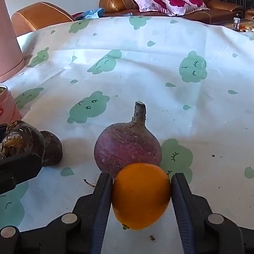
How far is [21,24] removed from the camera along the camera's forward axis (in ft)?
4.009

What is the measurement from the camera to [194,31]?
30.4 cm

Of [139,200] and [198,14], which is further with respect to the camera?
[198,14]

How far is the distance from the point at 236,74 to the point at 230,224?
0.264m

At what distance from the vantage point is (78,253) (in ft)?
0.213

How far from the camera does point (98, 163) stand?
0.151 metres

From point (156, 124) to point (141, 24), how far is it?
0.732ft

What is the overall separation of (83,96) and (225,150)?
191 mm

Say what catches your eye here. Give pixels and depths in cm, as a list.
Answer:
- purple root (127,146): 14.2 cm

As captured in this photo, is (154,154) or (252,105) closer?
(154,154)

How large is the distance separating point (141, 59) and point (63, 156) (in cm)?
20.6

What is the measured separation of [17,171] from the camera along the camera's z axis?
11.1 cm

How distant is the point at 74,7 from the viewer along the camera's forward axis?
7.344 ft

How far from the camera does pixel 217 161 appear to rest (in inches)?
6.64

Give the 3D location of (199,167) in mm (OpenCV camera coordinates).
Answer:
(61, 35, 166)

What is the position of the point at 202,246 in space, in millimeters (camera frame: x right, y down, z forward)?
(27, 44, 64)

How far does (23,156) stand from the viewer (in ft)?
0.375

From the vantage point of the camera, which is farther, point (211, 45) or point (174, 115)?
point (211, 45)
